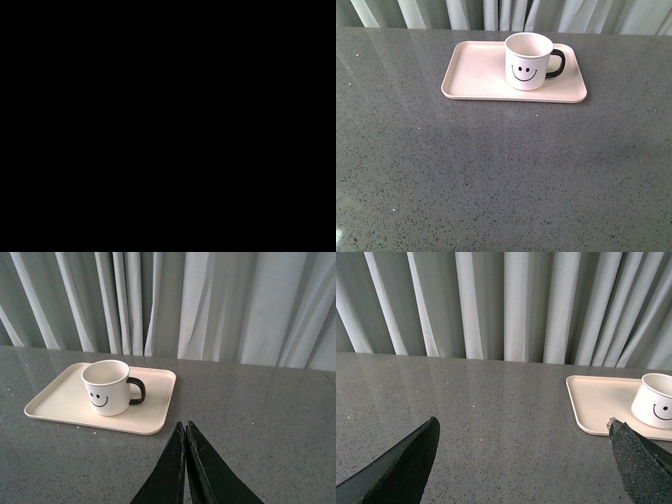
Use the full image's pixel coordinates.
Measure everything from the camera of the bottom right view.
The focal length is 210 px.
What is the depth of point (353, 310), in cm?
65.9
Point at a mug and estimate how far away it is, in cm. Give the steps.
Location: (654, 401)
Endpoints: (651, 373), (651, 426)
Span in the image = 426 - 373 = 53 px
Actual span ≈ 10.9 cm
Distance = focal length × actual span / span in the image = 210 × 10.9 / 53 = 43.2 cm
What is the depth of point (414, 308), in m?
0.660
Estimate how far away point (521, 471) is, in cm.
35.0
